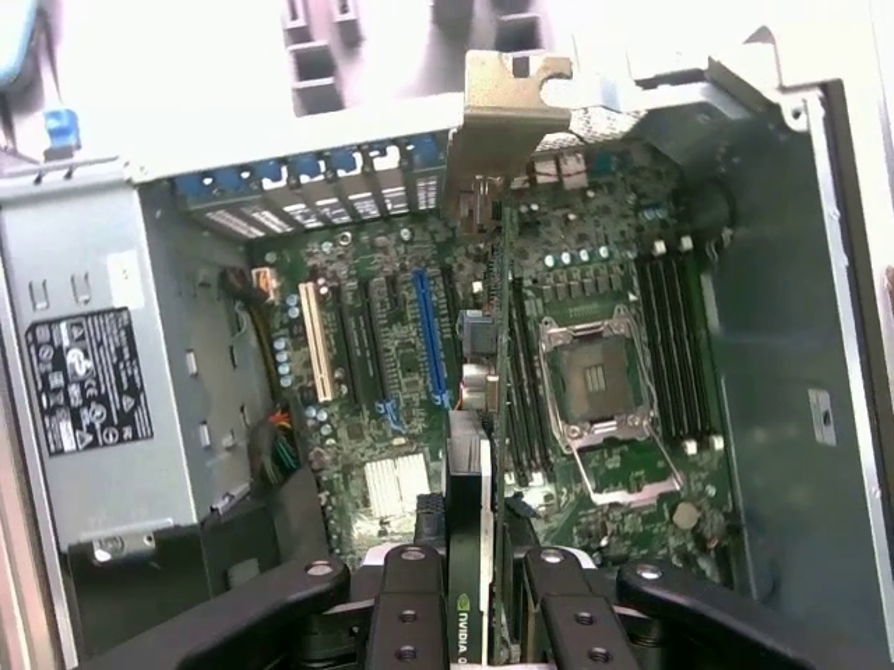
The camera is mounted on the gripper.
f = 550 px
To grasp the CPU socket, what opening width is needed (centimeters)?
Answer:
7.6 centimeters
Report the point-to-point distance between the CPU socket at (591, 362) and the green motherboard at (606, 321). Measure in centimeters.
Answer:
3.2 centimeters
